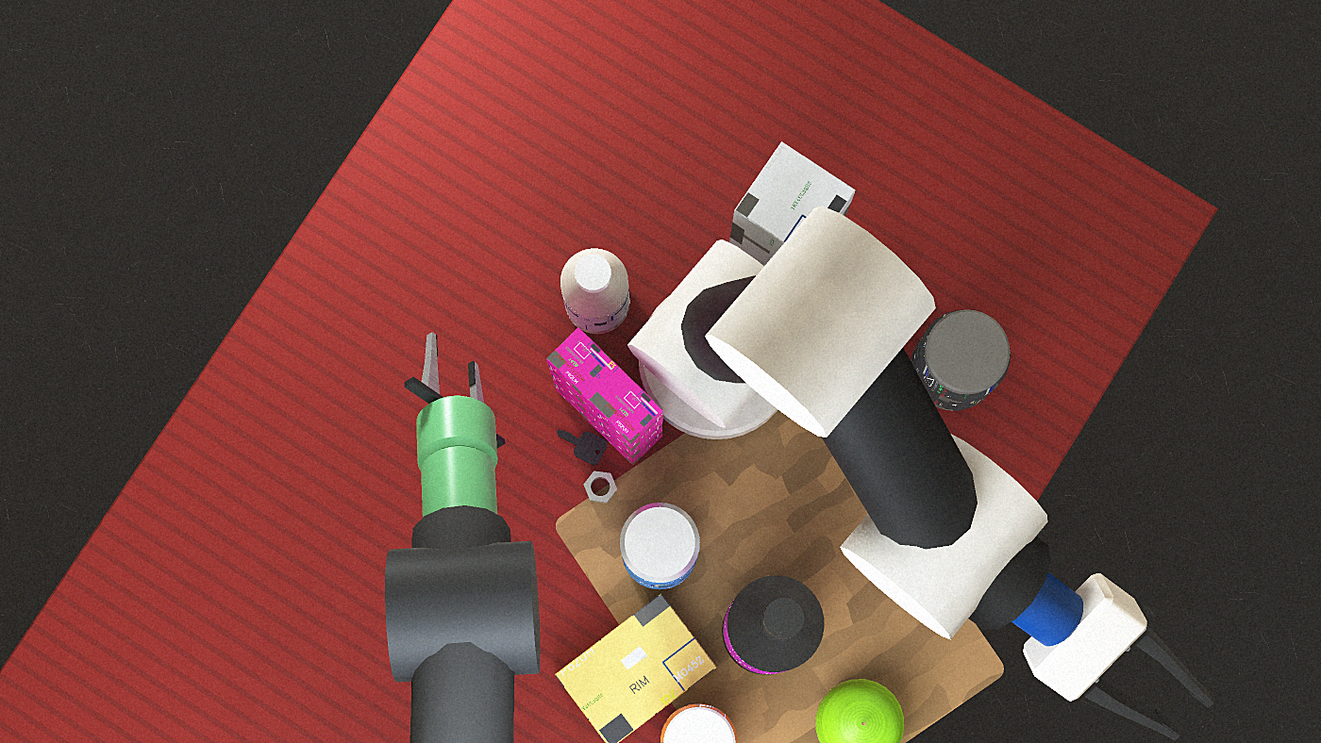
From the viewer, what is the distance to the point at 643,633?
6.550ft

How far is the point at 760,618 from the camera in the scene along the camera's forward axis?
5.871ft

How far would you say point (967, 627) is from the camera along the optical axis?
80.44 inches

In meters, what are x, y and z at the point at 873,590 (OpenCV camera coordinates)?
(0.185, 0.191, 2.048)

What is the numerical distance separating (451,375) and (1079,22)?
4.016 feet

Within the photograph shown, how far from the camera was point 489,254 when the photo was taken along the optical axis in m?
2.09

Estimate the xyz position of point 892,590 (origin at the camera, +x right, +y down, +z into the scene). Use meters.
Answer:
(0.170, 0.161, 1.728)

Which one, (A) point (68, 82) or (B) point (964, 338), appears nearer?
(B) point (964, 338)

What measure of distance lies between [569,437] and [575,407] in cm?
2.6

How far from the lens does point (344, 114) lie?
2.95m

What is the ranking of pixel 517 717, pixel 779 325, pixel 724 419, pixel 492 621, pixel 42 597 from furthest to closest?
pixel 42 597 > pixel 517 717 > pixel 724 419 > pixel 492 621 > pixel 779 325

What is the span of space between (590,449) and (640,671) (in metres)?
0.20

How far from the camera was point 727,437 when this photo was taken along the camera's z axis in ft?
6.72

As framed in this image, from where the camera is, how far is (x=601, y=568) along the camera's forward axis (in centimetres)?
205.0

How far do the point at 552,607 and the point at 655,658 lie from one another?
110 mm

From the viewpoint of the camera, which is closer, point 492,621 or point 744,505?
point 492,621

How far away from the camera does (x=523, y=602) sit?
1704mm

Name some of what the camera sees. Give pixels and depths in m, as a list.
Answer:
- bottle (595, 290): 1.943 m
